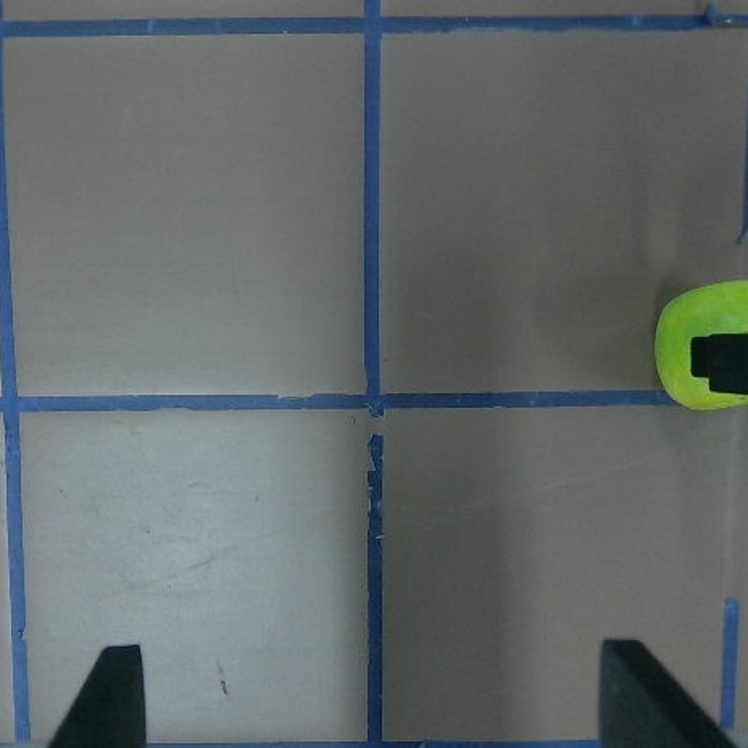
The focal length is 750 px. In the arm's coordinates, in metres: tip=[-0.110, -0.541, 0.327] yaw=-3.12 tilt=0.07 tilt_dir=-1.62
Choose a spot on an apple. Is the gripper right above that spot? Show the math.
Apple: pixel (734, 307)
Going straight down, the gripper lands at: (329, 456)
Offset right in the image ≈ 0.231 m
Offset up in the image ≈ 0.089 m
Image right, in the arm's axes = (cos(yaw), sin(yaw)) = (cos(-3.12), sin(-3.12)) = (-1.000, -0.022)
Image up, in the arm's axes = (-sin(yaw), cos(yaw)) = (0.022, -1.000)
Move = offset right × image right + offset up × image up = 0.231 × (-1.000, -0.022) + 0.089 × (0.022, -1.000) = (-0.229, -0.094) m
Goal = tip + move = (-0.110, -0.541) + (-0.229, -0.094) = (-0.339, -0.635) m
Length of the move = √((-0.229)² + (-0.094)²) = 0.248 m
Lined up (within 0.02 m)? 0.248 ≥ 0.02, so no
